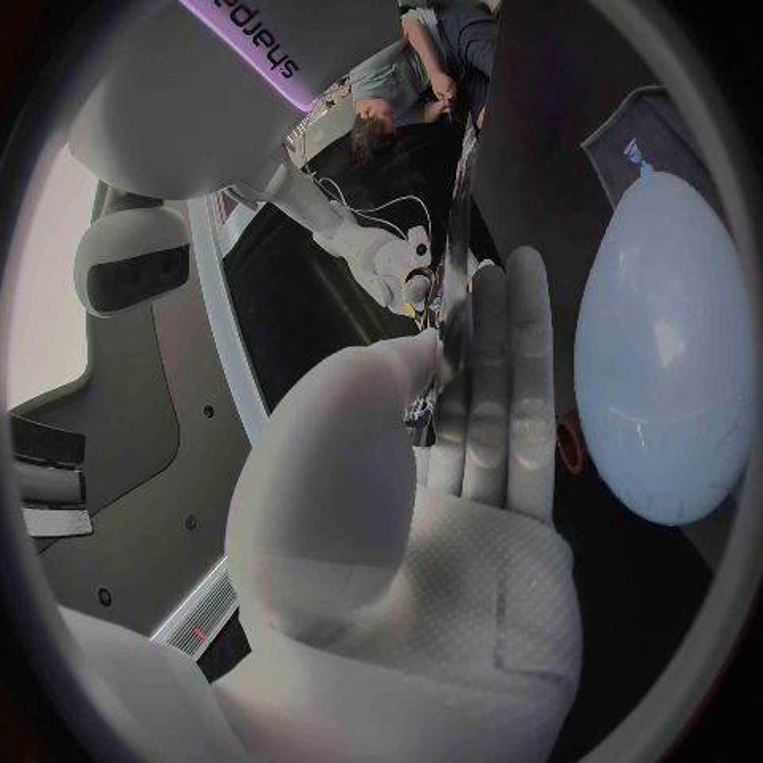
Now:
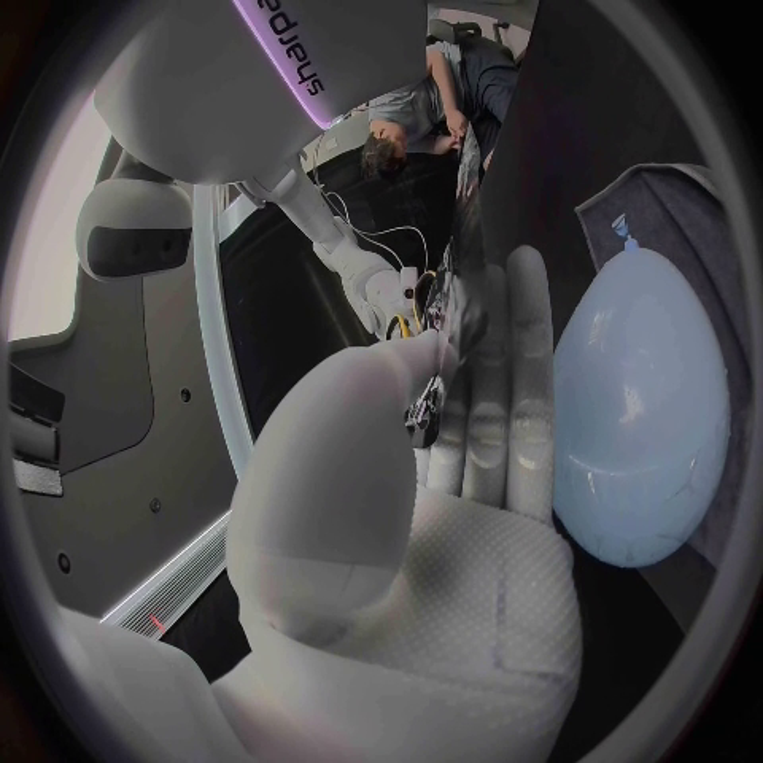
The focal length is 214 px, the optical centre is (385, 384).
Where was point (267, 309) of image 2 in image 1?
[278, 311]
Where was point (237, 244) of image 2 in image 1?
[241, 254]
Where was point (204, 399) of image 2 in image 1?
[227, 412]
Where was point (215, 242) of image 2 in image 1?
[218, 256]
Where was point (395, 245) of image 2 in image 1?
[396, 218]
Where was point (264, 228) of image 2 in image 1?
[265, 232]
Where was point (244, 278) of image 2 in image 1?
[251, 287]
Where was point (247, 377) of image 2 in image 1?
[266, 382]
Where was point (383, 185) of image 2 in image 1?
[378, 164]
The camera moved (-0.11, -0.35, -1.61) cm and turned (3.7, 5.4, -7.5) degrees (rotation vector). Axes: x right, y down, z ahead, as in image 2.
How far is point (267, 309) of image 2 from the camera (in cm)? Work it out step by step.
Match in image 1: (278, 311)
Lens distortion: too large to triangulate
Estimated depth ≈ 145.0 cm
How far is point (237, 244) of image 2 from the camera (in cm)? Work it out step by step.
Match in image 1: (241, 254)
Lens distortion: too large to triangulate
Estimated depth ≈ 147.5 cm
